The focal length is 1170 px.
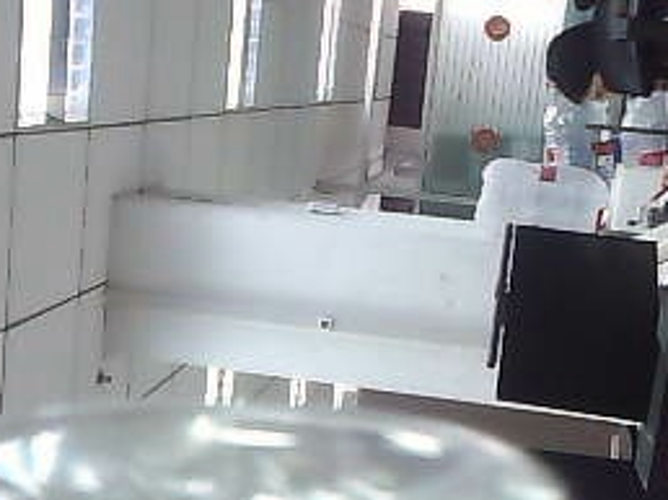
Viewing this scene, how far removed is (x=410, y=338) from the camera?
395.9 cm

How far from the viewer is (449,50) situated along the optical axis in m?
6.71

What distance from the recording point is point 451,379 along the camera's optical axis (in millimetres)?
3917

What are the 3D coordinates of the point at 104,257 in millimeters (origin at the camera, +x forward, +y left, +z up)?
(3951, 774, -26)

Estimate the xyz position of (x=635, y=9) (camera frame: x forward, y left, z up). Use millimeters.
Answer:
(2428, -620, 495)

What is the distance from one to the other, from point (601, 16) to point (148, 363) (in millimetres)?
2510

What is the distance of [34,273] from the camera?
3425 mm

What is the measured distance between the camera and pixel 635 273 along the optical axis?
2732 millimetres

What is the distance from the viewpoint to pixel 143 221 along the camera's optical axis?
4114mm

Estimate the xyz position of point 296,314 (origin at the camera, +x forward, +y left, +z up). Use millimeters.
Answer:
(4039, 130, -224)

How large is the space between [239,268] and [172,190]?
0.53 metres

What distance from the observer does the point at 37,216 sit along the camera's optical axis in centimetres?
340.4

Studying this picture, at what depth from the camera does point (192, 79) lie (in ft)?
15.03

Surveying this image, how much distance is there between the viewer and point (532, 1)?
6573 mm
